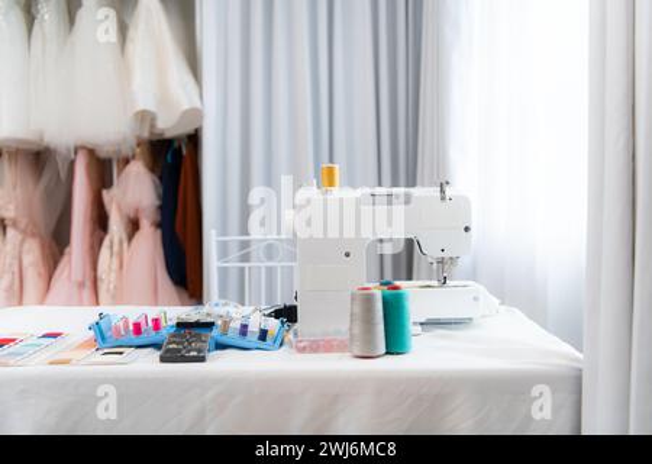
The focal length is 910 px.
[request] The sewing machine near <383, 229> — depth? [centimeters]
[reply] 180.0
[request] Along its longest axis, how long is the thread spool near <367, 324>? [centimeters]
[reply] 12.2
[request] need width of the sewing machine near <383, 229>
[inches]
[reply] 13.3
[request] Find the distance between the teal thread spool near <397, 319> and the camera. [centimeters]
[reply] 165.7
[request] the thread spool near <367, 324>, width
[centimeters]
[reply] 5.7
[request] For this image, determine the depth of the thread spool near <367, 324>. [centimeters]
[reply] 163.3
